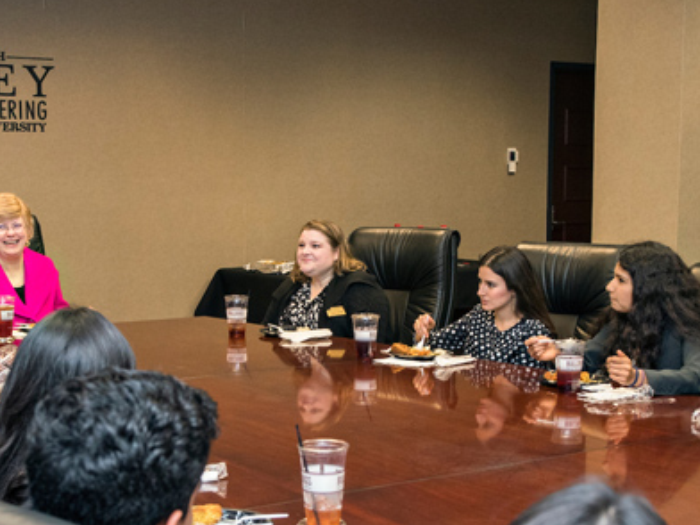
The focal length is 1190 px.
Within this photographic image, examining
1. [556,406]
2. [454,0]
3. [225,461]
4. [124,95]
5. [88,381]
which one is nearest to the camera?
[88,381]

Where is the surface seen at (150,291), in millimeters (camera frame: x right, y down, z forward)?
(-1258, 188, 7526)

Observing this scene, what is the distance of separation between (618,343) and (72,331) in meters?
2.22

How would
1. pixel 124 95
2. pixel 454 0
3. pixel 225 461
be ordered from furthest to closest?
pixel 454 0, pixel 124 95, pixel 225 461

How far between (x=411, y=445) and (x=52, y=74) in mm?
5054

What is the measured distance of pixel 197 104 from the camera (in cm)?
762

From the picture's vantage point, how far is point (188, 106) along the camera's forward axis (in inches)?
298

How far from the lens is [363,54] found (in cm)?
832

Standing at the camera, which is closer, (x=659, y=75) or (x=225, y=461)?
(x=225, y=461)

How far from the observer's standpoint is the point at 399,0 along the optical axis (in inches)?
333

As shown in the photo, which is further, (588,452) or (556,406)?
(556,406)

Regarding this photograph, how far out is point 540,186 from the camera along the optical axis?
9.33 meters

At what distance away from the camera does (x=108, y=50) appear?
7268 mm

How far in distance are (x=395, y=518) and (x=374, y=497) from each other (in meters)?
0.15

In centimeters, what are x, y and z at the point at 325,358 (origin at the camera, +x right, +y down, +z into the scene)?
(-8, 32, 394)

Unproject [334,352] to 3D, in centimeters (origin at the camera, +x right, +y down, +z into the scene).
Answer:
(-5, 31, 405)

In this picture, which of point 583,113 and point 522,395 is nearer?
point 522,395

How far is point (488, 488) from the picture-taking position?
2244mm

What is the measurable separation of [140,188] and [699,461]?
5.43 meters

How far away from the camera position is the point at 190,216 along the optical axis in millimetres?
7623

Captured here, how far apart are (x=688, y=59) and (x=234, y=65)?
10.8ft

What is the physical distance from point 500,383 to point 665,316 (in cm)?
55

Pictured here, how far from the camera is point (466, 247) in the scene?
8901 millimetres
